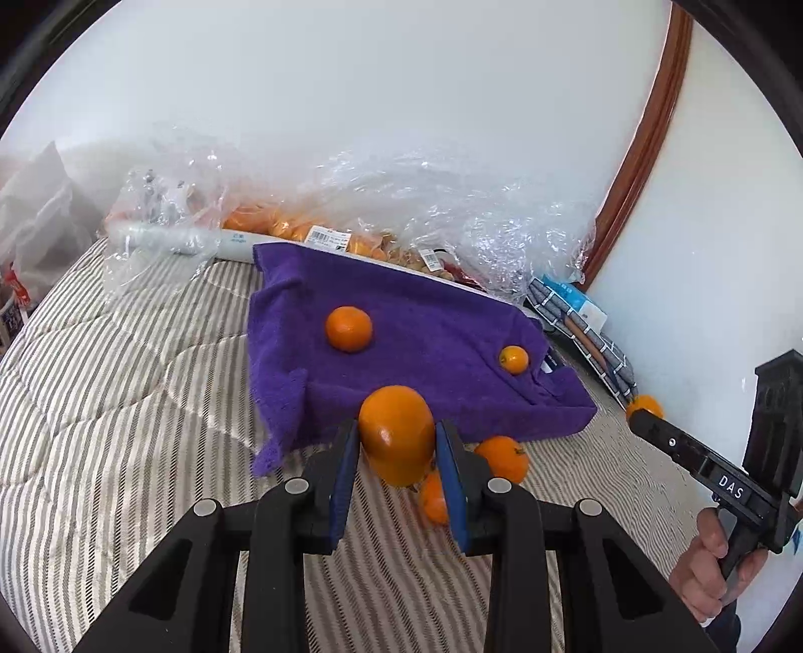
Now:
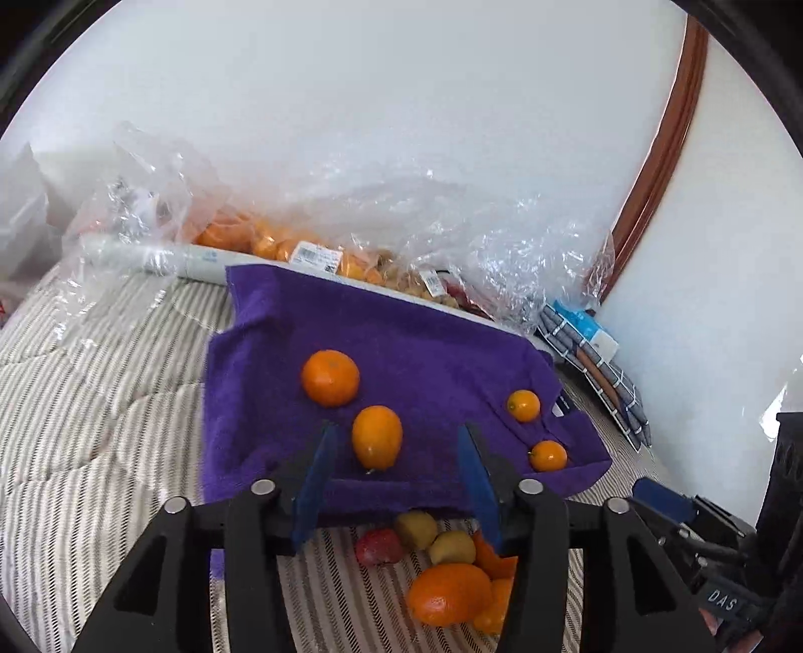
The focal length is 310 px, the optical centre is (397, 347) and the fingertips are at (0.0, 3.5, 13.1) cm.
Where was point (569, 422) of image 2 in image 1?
[557, 377]
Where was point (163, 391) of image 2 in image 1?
[207, 343]
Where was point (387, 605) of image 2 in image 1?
[403, 510]
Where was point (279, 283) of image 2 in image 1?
[301, 257]
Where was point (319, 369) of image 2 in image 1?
[340, 319]
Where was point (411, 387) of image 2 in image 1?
[417, 340]
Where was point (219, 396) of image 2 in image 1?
[261, 338]
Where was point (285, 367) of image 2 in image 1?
[312, 319]
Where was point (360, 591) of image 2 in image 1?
[379, 498]
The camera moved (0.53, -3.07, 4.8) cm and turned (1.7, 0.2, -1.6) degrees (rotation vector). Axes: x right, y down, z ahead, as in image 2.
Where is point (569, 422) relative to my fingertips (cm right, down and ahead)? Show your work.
Match in image 1: (557, 377)
Lens distortion: too large to triangulate
Depth by eye: about 30.0 cm
Right of the camera: about 19.2 cm
Down from the camera: about 8.4 cm
From the fingertips = (right, down, depth) - fingertips = (19.2, 8.4, 30.0) - (0.0, 3.5, 13.1) = (19.2, 4.9, 16.9) cm
Between the fingers? no
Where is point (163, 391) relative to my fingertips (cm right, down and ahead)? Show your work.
Match in image 1: (207, 343)
Lens distortion: too large to triangulate
Depth by eye: about 15.9 cm
Right of the camera: about -15.3 cm
Down from the camera: about 2.9 cm
From the fingertips = (right, down, depth) - fingertips = (-15.3, 2.9, 15.9) - (0.0, 3.5, 13.1) = (-15.3, -0.6, 2.8) cm
Between the fingers? no
